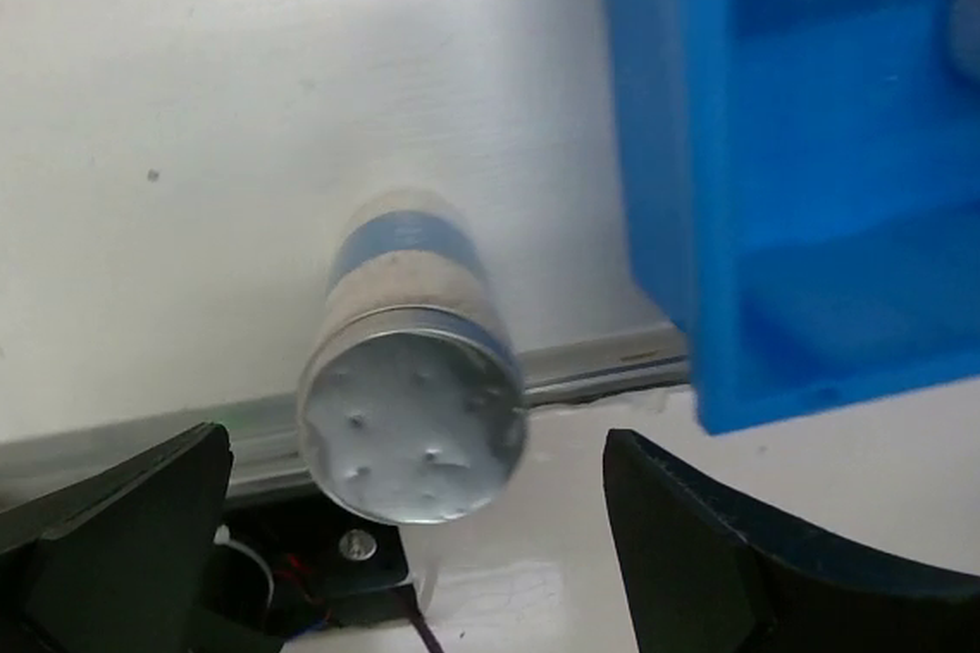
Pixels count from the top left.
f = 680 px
Operator check: the blue bin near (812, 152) left or right of TCP? right
Tool tip moves 30 centimetres along its heading. Still short of the blue bin afterwards? no
